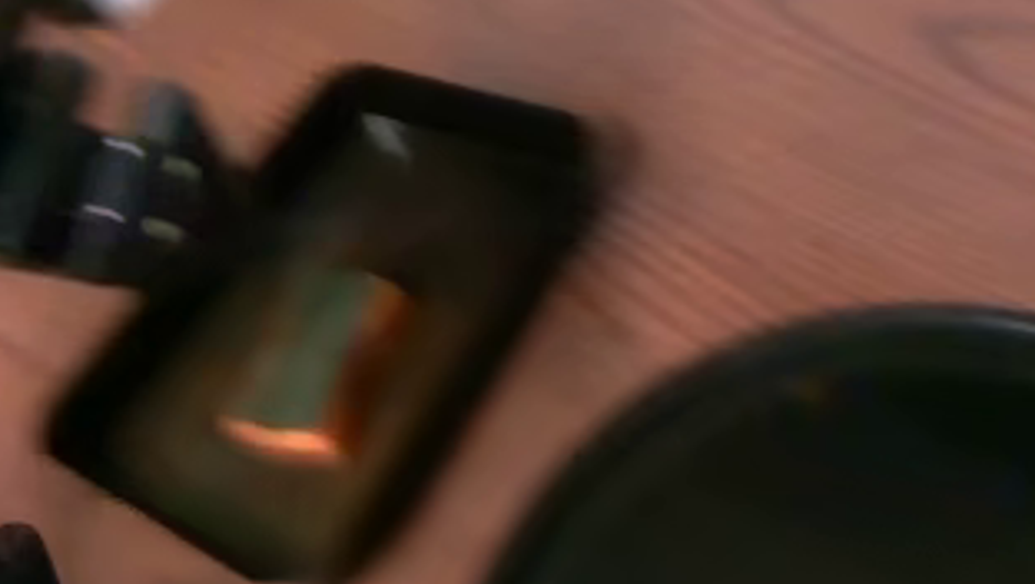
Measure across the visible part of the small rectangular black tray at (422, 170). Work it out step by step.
Real span ≈ 26.7 cm
Edge pixels: (179, 533), (479, 95)
Span in the image = √((479 - 179)² + (533 - 95)²) = 531 px
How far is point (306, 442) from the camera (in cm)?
49.4
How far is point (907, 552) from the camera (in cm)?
41.3
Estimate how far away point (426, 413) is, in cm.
47.1
